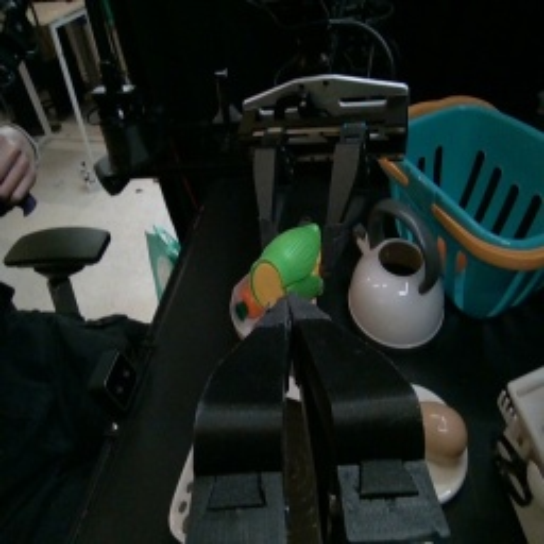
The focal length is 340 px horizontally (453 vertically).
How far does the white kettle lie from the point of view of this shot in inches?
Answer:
15.3
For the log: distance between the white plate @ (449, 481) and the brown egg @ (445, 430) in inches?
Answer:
1.4
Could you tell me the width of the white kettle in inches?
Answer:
4.1
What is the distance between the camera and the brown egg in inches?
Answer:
12.1
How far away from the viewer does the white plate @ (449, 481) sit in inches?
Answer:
12.1
